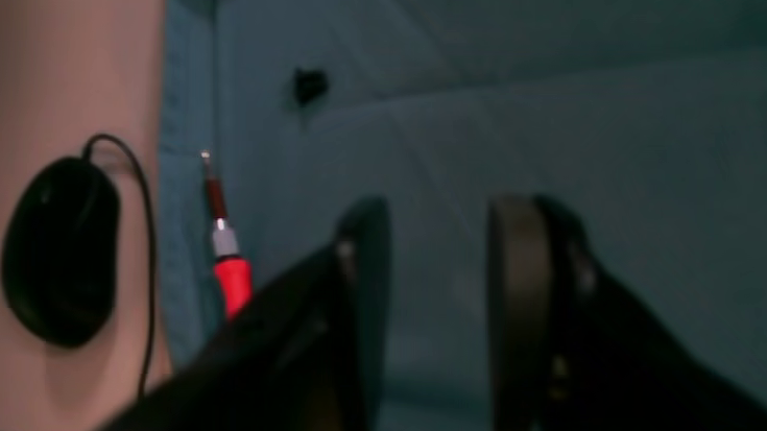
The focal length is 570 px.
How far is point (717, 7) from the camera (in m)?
0.187
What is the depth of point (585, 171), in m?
0.206
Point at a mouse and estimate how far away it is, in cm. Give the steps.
Position in the image: (58, 247)
Opposite edges: (55, 344), (64, 158)
Size in pixels = √((64 - 55)² + (344 - 158)²) = 186 px
Real size ≈ 10.3 cm
Distance = focal length × real size / size in pixels = 570 × 10.3 / 186 = 31.6 cm
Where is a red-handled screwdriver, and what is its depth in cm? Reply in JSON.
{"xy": [231, 265], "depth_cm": 26.3}
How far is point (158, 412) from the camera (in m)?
0.067
